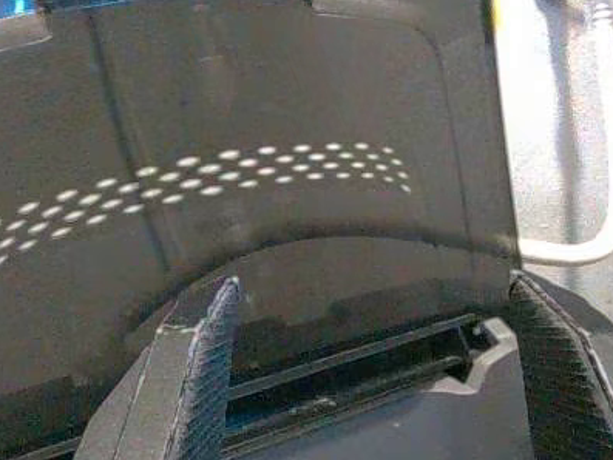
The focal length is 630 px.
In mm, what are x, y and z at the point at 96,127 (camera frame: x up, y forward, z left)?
(56, 335, 114)

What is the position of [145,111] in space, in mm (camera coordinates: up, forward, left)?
(66, 344, 89)

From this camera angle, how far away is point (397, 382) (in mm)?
427

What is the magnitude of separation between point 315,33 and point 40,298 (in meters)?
0.219

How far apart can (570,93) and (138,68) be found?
1.845 ft

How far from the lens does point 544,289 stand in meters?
0.102

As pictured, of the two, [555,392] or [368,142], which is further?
[368,142]

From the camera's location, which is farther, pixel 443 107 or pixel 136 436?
pixel 443 107

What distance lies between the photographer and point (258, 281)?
0.395 metres

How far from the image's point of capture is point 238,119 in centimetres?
36.9

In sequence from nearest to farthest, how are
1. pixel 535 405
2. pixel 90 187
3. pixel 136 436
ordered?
1. pixel 136 436
2. pixel 535 405
3. pixel 90 187

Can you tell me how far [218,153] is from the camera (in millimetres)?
369

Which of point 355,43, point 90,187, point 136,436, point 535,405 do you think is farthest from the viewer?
point 355,43

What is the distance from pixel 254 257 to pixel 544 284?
0.969 ft

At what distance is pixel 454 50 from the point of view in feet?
1.390

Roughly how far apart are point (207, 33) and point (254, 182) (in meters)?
0.091

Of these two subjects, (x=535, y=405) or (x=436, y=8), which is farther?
(x=436, y=8)

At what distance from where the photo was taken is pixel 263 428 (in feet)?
1.280

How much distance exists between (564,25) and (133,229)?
0.576 metres

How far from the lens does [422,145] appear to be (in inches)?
16.74

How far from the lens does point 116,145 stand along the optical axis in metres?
0.342

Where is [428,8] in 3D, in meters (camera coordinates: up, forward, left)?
(0.145, 0.410, -0.080)

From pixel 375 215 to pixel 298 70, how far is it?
0.110 meters
